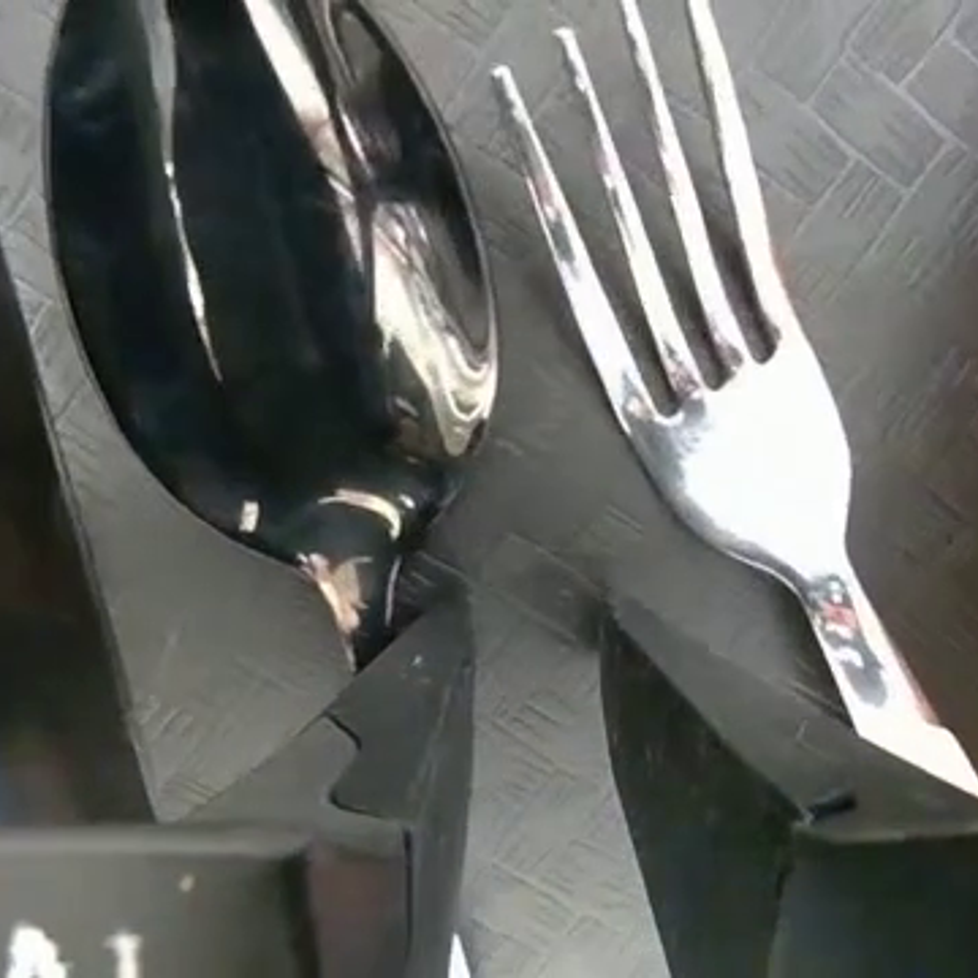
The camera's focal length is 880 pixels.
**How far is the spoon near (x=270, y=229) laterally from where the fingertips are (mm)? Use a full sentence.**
The arm's lateral step to align the jaws with the spoon near (x=270, y=229) is 28 mm to the left.

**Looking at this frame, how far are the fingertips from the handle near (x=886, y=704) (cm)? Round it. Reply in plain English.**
Straight-line range from the fingertips to the handle near (x=886, y=704): 5 cm.

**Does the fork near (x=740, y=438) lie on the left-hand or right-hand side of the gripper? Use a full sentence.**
To grasp the fork near (x=740, y=438), the jaws have to slide right.

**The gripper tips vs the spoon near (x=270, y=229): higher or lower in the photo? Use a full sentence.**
The gripper tips are lower in the photo.

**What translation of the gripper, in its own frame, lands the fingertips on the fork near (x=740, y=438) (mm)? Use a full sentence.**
The TCP reaches the fork near (x=740, y=438) after a tool-frame translation of 24 mm to the right, 26 mm up and 6 mm forward.

